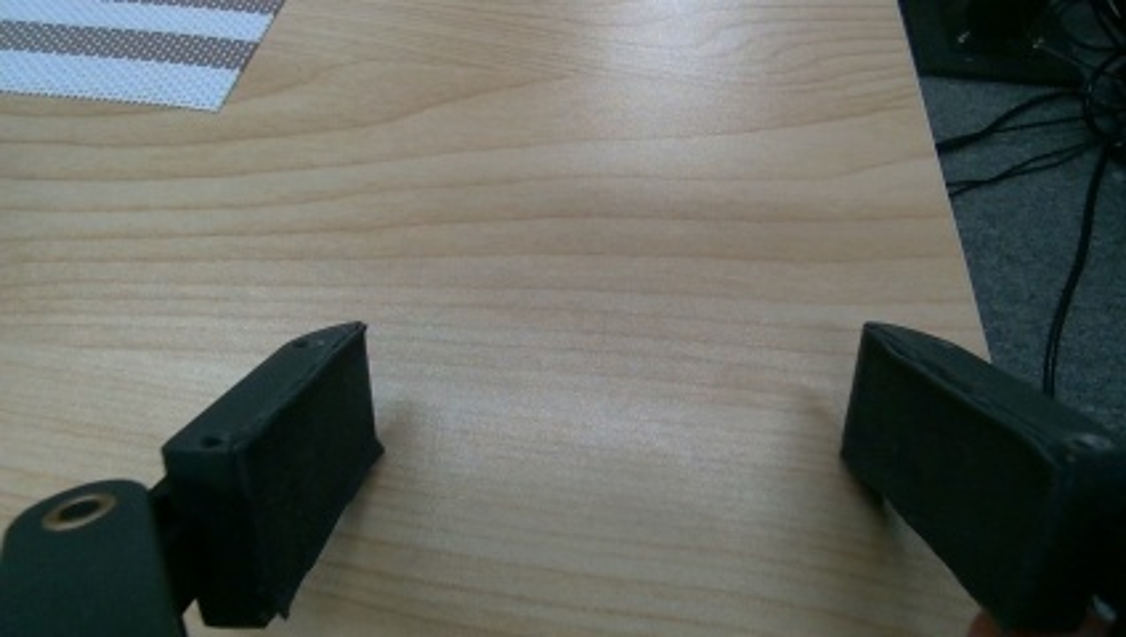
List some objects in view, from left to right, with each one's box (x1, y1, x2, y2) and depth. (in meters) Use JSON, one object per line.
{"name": "striped woven placemat", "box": [0, 0, 284, 111], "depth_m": 0.150}
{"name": "black cable", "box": [945, 141, 1099, 199], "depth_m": 1.079}
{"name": "black cable", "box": [1041, 143, 1118, 395], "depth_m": 1.007}

